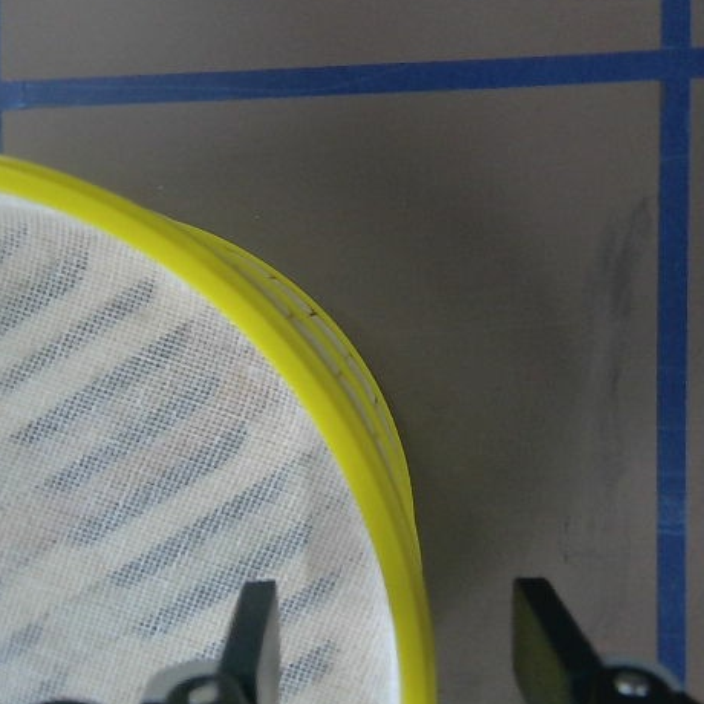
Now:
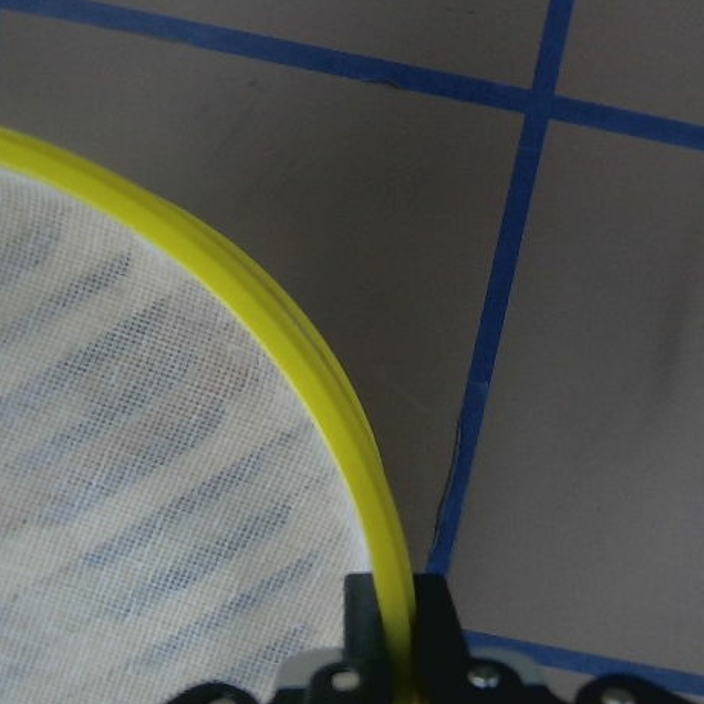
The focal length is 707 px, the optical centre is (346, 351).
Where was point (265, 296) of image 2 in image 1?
moved
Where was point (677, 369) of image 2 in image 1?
out of view
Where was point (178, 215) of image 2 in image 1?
moved
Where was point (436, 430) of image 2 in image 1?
out of view
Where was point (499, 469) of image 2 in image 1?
out of view
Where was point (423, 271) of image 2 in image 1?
out of view
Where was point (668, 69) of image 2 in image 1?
out of view
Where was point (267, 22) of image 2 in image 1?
out of view
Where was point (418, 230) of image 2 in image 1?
out of view
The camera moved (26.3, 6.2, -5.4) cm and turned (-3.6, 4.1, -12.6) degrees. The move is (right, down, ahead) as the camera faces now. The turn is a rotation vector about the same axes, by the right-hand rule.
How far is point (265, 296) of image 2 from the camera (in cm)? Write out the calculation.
In image 1: it moved, so can't triangulate
Estimated depth: about 13.7 cm
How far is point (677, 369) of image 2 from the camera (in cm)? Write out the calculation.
In image 1: out of view, so can't triangulate
Estimated depth: about 30.6 cm
